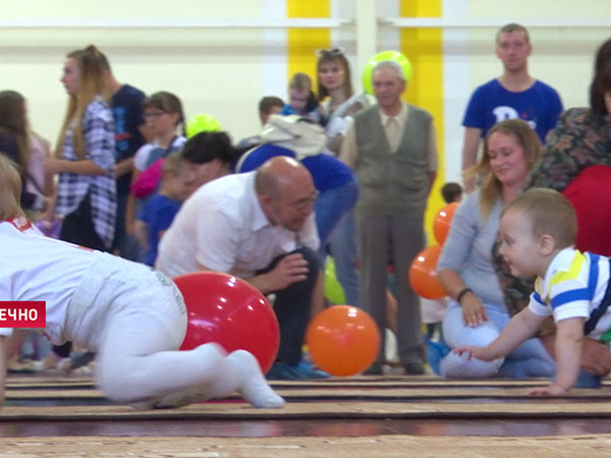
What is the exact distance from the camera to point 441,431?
146 inches

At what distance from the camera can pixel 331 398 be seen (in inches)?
214

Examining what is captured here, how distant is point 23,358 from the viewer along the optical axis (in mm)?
12601

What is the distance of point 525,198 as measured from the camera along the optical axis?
5783 millimetres

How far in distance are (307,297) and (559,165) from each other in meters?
2.40

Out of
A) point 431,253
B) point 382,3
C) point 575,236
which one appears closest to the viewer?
point 575,236

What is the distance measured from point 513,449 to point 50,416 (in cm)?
132

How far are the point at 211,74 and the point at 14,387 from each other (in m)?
12.5

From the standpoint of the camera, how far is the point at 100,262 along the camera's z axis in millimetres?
4647

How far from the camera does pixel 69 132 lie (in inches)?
426

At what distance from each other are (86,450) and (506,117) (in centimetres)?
787

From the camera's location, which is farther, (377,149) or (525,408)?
(377,149)

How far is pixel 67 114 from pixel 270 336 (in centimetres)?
505

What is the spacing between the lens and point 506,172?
852cm

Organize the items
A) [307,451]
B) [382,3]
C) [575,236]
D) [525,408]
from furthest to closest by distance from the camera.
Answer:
[382,3]
[575,236]
[525,408]
[307,451]

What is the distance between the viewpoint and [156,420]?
4083 millimetres

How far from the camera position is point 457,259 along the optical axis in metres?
8.86

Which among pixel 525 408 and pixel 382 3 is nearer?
pixel 525 408

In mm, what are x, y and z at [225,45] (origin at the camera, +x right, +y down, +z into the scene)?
(-645, -1483, 19332)

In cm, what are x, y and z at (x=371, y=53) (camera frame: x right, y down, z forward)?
(52, -139, 1892)

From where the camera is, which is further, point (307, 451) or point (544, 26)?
point (544, 26)

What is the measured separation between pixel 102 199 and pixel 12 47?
8.61 meters

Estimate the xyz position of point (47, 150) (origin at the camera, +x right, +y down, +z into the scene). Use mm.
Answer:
(-1321, -404, 12265)
